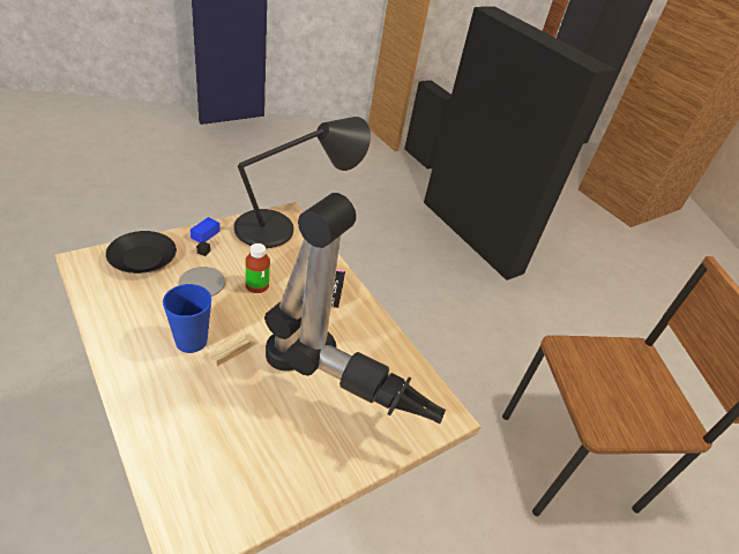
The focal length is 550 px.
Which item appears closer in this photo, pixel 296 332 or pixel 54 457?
pixel 296 332

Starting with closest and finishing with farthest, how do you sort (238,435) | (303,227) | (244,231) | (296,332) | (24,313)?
(303,227), (238,435), (296,332), (244,231), (24,313)

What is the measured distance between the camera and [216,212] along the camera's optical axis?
2855 millimetres

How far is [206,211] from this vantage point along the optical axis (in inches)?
112.19

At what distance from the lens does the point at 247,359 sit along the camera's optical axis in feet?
3.390

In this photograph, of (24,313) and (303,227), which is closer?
(303,227)

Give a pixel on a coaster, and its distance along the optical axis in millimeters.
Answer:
[204, 278], 1168 millimeters

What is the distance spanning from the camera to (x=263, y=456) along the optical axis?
0.894 metres

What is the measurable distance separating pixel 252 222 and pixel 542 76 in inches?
61.57

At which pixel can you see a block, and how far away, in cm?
(228, 349), 102.4 cm

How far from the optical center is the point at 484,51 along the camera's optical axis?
2.517 metres

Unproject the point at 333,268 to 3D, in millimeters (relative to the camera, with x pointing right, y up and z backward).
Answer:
(-55, 13, -828)

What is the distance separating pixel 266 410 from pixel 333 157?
60.5cm

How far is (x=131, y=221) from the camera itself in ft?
8.881

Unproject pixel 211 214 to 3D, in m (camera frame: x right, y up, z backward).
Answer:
(-0.814, 0.325, -2.843)

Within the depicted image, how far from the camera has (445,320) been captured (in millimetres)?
2522

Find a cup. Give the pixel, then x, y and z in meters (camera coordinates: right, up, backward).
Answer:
(193,326), at (-0.309, -0.086, -0.966)

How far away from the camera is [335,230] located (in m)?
0.773

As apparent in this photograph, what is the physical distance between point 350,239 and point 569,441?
4.623 feet

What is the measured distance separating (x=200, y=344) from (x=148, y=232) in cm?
35.3
